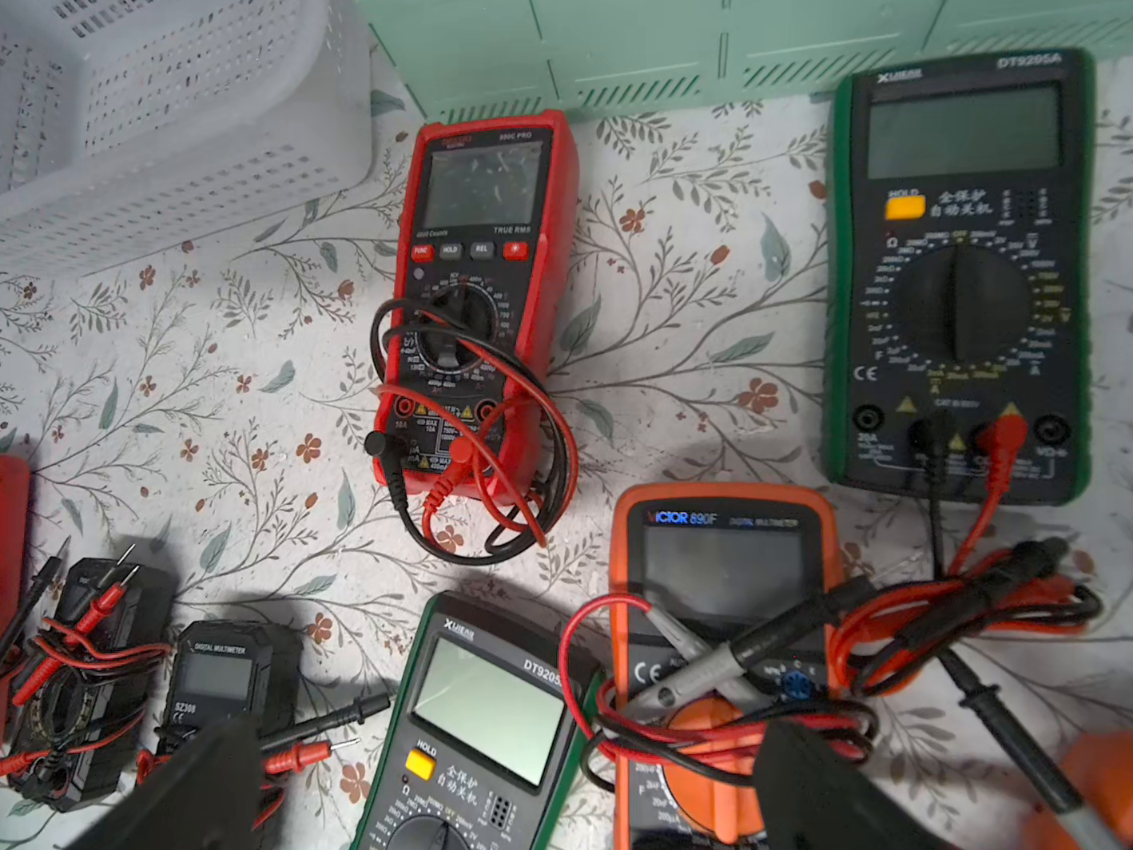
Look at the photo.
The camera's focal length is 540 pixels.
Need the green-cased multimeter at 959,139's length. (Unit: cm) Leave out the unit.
17.6

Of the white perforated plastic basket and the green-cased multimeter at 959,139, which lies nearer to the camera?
green-cased multimeter

